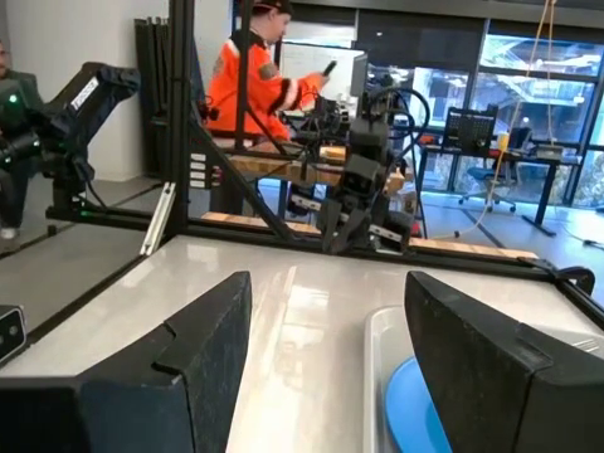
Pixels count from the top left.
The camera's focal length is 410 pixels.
How much distance separates the camera from pixel (14, 140)?
Approximately 75.2 cm

What's farther from the viewpoint: pixel (485, 78) or pixel (389, 373)?
Pixel (485, 78)

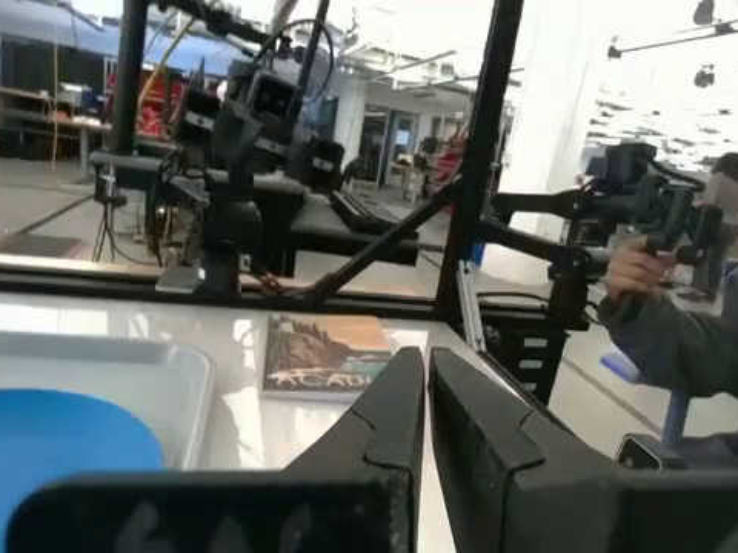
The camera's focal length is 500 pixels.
How much distance separates the camera from pixel (94, 389)?
Approximately 47.5 cm

What's farther from the viewpoint: pixel (23, 294) or pixel (418, 79)?
Pixel (418, 79)

